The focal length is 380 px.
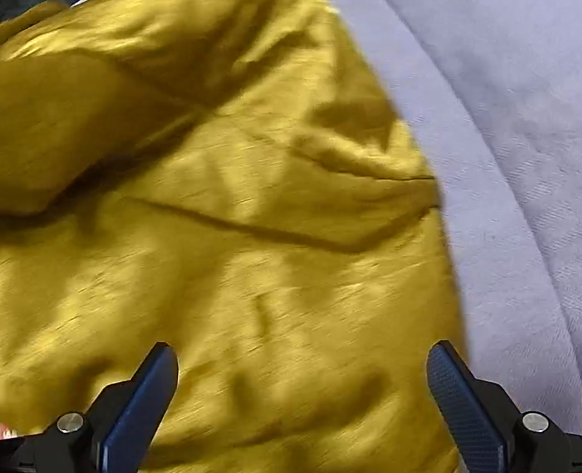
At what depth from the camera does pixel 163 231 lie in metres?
0.17

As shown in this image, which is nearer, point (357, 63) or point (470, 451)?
point (470, 451)

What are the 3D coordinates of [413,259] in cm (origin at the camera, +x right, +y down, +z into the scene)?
(5.9, 1.1, 17.6)

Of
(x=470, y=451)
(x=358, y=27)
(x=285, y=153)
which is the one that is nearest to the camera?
(x=470, y=451)

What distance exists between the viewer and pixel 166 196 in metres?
0.17

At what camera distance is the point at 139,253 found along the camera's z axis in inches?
6.55

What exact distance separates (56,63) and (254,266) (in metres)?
0.13

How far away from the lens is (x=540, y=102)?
0.17 m

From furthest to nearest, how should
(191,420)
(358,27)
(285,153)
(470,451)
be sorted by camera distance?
1. (358,27)
2. (285,153)
3. (191,420)
4. (470,451)

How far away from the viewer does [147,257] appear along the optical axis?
0.547 ft

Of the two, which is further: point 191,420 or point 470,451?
point 191,420

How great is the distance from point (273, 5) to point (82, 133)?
0.11m

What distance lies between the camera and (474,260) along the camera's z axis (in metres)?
0.18

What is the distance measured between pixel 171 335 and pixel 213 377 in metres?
0.03

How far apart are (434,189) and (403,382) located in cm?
9.9

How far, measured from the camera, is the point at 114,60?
13.5 centimetres

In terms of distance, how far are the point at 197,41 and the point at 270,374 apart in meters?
0.15

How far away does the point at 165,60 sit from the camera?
14.9cm

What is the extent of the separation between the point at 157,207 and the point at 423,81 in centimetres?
16.7

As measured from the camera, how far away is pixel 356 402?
14.5cm

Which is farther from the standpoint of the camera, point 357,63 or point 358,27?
point 358,27

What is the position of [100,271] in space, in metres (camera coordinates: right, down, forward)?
(-0.087, 0.016, 0.156)

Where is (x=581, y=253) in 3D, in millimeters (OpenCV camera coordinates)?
(148, 7, 151)
